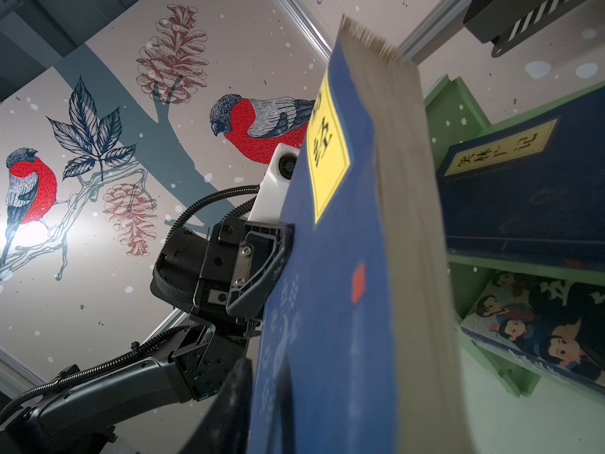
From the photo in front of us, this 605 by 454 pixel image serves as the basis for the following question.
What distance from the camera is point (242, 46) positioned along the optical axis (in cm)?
67.0

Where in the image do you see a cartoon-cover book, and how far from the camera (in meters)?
[567,330], 0.226 meters

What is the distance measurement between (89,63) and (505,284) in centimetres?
88.5

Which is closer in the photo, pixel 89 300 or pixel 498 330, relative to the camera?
pixel 498 330

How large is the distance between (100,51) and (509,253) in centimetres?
83.8

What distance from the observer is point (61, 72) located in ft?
1.858

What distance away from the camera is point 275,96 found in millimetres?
694

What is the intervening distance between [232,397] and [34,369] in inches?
30.80

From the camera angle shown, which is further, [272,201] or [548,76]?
[548,76]

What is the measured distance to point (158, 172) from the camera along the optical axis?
622mm

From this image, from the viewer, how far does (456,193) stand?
0.784 feet

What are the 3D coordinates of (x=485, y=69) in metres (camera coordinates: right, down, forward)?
(0.353, -0.285, 0.491)

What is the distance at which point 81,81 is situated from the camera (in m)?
0.577

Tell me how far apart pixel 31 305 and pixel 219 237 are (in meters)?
0.654

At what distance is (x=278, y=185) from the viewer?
0.219 meters

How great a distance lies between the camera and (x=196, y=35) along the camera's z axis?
640 millimetres

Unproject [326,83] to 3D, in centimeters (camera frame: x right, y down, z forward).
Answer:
(1.0, -5.6, 10.6)

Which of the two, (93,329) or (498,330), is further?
(93,329)
